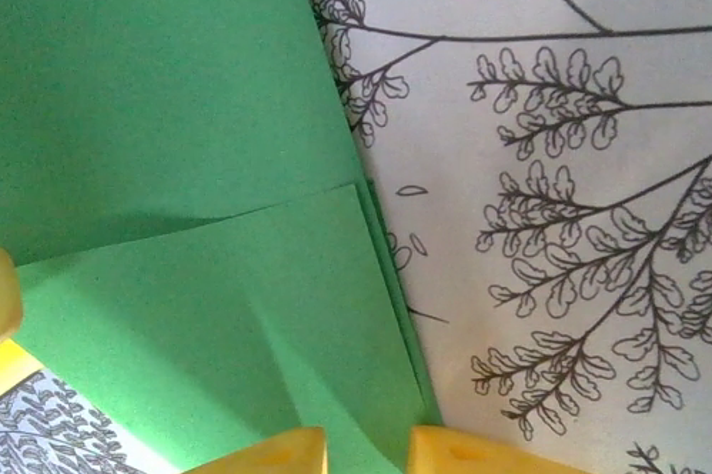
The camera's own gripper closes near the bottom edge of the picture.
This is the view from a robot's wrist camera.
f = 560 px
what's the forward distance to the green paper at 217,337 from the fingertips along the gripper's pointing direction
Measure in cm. 1.9 cm
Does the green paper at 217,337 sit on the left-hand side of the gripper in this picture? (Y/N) Y
